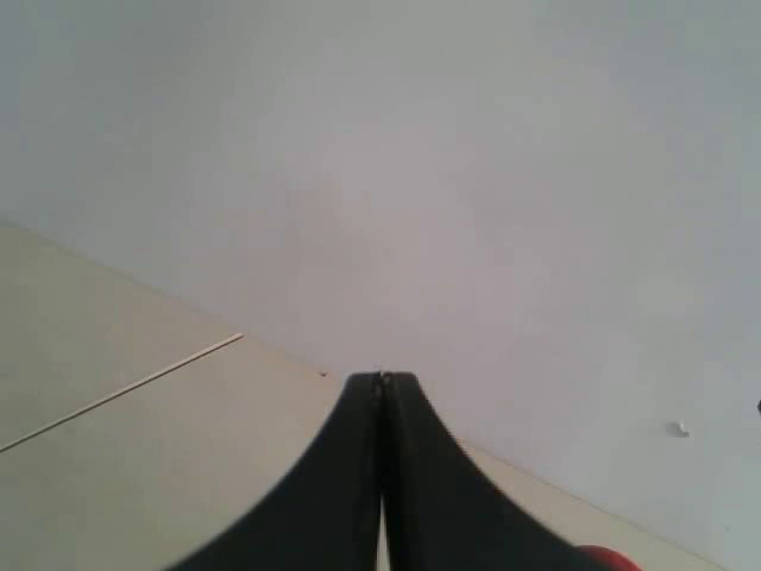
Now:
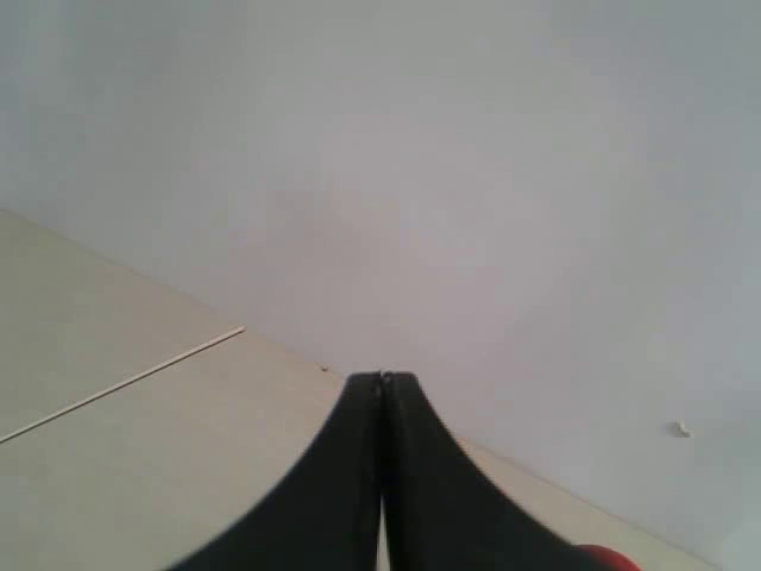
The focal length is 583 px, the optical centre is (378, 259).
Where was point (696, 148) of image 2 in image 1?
[688, 147]
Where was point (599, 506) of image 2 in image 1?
[599, 506]
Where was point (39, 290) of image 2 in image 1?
[35, 300]
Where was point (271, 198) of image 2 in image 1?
[266, 203]
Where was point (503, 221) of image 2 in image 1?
[498, 224]
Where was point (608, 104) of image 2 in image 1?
[600, 105]
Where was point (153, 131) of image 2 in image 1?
[148, 139]
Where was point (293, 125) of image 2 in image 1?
[286, 131]
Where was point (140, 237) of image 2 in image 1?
[136, 244]
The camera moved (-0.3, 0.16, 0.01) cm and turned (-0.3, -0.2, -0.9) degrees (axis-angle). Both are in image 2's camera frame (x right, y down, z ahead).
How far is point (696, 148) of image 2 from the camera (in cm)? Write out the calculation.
Same point in image 1: (688, 147)
Lens distortion: small
Corrected for the turn = (688, 147) rotated by (0.3, 0.2, 0.9) degrees = (693, 149)
Parallax in x = 693 − 696 = -3 px, too small to triangulate
Depth ≈ 56.0 cm
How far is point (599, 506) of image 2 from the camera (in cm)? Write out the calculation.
Same point in image 1: (599, 506)
Lens distortion: small
Corrected for the turn = (599, 506) rotated by (0.3, 0.2, 0.9) degrees = (597, 506)
Parallax in x = 597 − 599 = -2 px, too small to triangulate
Depth ≈ 68.4 cm
